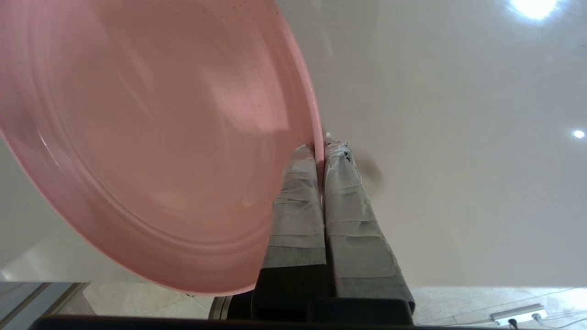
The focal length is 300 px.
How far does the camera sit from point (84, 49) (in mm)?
175

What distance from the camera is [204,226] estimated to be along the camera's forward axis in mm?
200

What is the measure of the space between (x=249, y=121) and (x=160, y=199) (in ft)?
0.30

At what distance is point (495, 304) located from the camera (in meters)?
1.38

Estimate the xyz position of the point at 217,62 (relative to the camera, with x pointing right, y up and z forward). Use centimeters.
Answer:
(-4.2, 5.6, 16.0)

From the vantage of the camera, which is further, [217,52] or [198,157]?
[198,157]

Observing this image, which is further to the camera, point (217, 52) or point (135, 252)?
point (135, 252)

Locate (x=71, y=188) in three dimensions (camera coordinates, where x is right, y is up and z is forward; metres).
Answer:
(-0.152, -0.015, 0.199)

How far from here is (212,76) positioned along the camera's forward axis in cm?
16.6

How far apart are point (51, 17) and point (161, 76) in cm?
6.4

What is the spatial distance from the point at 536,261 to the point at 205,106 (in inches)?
9.11

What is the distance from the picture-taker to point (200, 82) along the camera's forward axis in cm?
17.1

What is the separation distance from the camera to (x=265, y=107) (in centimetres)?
15.7

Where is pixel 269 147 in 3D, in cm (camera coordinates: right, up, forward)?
(-1.5, 1.0, 16.5)

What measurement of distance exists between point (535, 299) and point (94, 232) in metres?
1.75

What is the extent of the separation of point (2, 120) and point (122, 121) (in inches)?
2.45

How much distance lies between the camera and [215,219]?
0.20 meters

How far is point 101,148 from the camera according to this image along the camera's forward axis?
7.81 inches

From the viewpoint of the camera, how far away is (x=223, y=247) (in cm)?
19.4

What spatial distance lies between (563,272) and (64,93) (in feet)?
1.08

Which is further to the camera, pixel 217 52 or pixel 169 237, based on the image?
pixel 169 237
